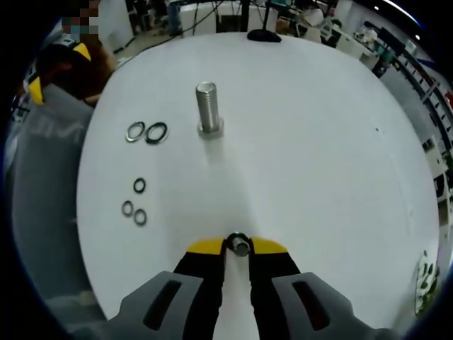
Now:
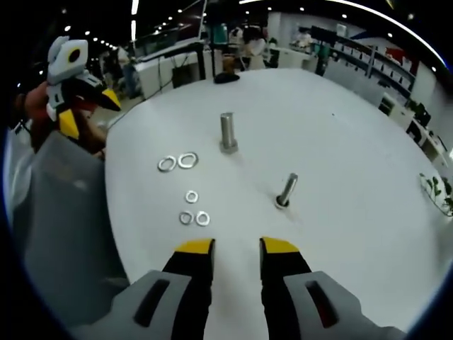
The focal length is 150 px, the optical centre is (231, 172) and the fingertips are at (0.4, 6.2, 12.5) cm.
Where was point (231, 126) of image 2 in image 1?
[214, 104]
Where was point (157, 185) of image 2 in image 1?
[117, 156]
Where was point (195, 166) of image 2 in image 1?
[162, 142]
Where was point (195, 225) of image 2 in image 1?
[133, 222]
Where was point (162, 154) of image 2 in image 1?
[138, 117]
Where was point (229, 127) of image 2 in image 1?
[210, 106]
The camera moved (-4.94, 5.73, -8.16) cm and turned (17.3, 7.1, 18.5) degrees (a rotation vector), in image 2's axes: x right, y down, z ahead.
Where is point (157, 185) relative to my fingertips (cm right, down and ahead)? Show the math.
Match in image 1: (117, 156)
Lens distortion: too large to triangulate
Depth by eye ≈ 21.7 cm
Right of the camera ≈ -11.7 cm
Down from the camera ≈ 2.0 cm
Offset = (right, down, depth) - fingertips = (-11.7, 2.0, 21.7) - (0.4, 6.2, 12.5) = (-12.1, -4.2, 9.2) cm
Between the fingers? no
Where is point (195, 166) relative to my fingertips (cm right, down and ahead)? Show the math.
Match in image 1: (162, 142)
Lens distortion: too large to triangulate
Depth by eye ≈ 23.9 cm
Right of the camera ≈ -5.8 cm
Down from the camera ≈ -1.1 cm
Offset = (right, down, depth) - fingertips = (-5.8, -1.1, 23.9) - (0.4, 6.2, 12.5) = (-6.2, -7.3, 11.4) cm
Between the fingers? no
